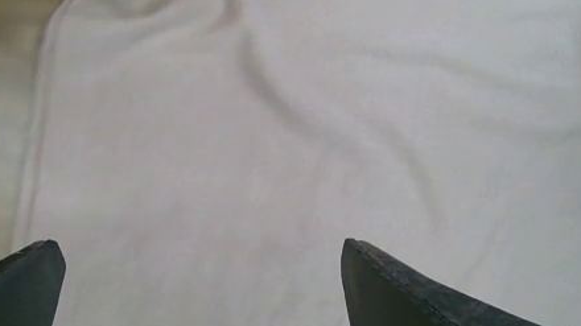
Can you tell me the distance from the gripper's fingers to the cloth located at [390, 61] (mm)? 228 mm.
